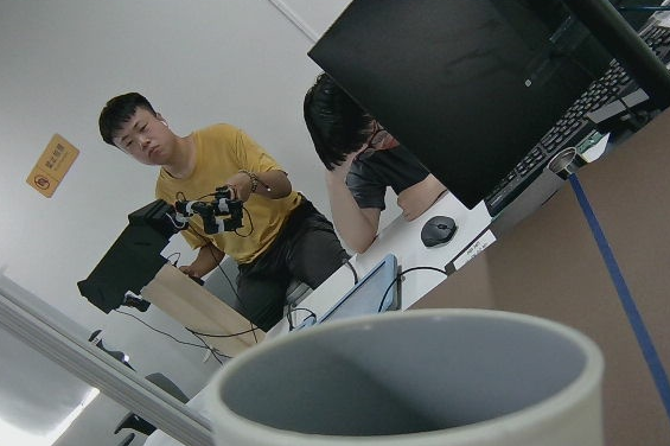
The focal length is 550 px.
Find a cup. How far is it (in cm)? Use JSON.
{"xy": [433, 420], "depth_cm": 15.5}
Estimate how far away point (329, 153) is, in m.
1.34
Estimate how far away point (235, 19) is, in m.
2.49
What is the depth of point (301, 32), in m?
2.50
